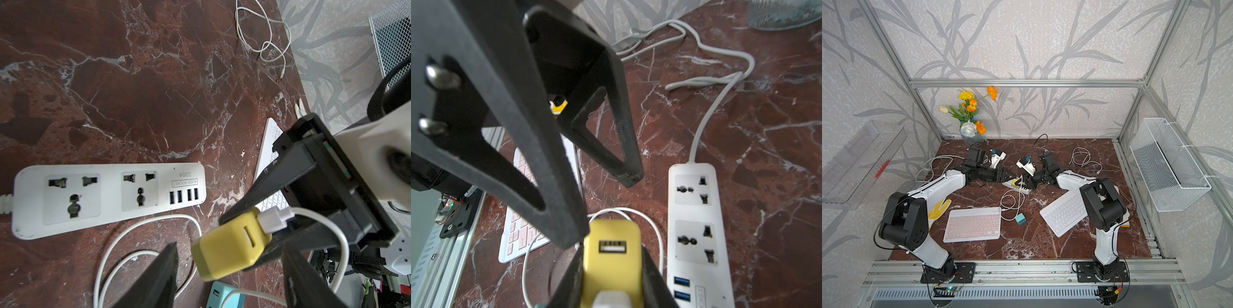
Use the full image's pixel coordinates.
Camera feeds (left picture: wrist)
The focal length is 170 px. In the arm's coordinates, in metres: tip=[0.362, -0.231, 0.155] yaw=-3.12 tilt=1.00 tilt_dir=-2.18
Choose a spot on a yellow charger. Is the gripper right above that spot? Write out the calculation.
Yellow charger: pixel (231, 246)
Going straight down, the gripper lands at: (206, 244)
Offset right in the picture ~ 0.008 m
Offset up in the picture ~ 0.000 m
Picture right, in the arm's axes = (cos(yaw), sin(yaw)) = (cos(-3.12), sin(-3.12)) = (-1.000, -0.022)
Picture up, in the arm's axes = (-sin(yaw), cos(yaw)) = (0.022, -1.000)
Move = offset right * picture right + offset up * picture up = 0.008 * (-1.000, -0.022) + 0.000 * (0.022, -1.000) = (-0.008, 0.000) m
Goal = tip + move = (0.362, -0.231) + (-0.008, 0.000) = (0.354, -0.231) m
Length of the move = sqrt((-0.008)**2 + 0.000**2) = 0.008 m
Lined up (within 0.02 m)? 0.008 < 0.02, so yes
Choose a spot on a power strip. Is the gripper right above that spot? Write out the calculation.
Power strip: pixel (104, 195)
Going straight down, the gripper lands at: (206, 244)
Offset right in the picture ~ -0.047 m
Offset up in the picture ~ 0.031 m
Picture right, in the arm's axes = (cos(yaw), sin(yaw)) = (cos(-3.12), sin(-3.12)) = (-1.000, -0.022)
Picture up, in the arm's axes = (-sin(yaw), cos(yaw)) = (0.022, -1.000)
Move = offset right * picture right + offset up * picture up = -0.047 * (-1.000, -0.022) + 0.031 * (0.022, -1.000) = (0.048, -0.030) m
Goal = tip + move = (0.362, -0.231) + (0.048, -0.030) = (0.410, -0.261) m
Length of the move = sqrt(0.048**2 + (-0.030)**2) = 0.057 m
Lined up (within 0.02 m)? 0.057 >= 0.02, so no
